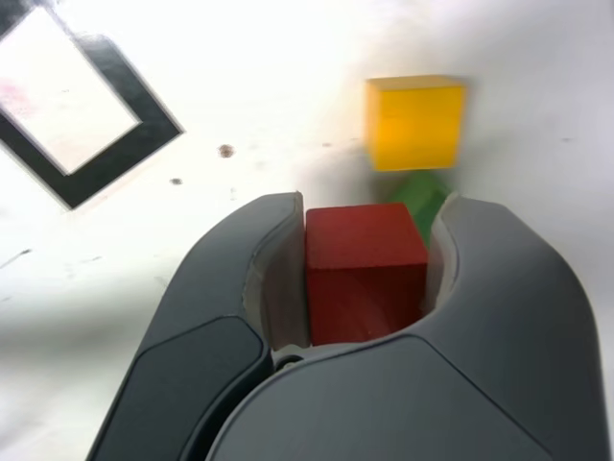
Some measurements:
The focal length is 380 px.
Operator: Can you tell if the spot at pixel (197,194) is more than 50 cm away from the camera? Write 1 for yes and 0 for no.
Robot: 0
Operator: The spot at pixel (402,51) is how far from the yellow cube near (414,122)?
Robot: 4.9 cm
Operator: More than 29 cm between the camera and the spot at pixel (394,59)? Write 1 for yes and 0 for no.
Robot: 0
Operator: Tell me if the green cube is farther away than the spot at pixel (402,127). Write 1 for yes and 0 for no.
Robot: 1
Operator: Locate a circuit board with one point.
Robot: I'd need a view that shows the circuit board, and this one doesn't.
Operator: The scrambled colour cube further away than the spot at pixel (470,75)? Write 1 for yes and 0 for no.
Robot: I can't spot any scrambled colour cube.
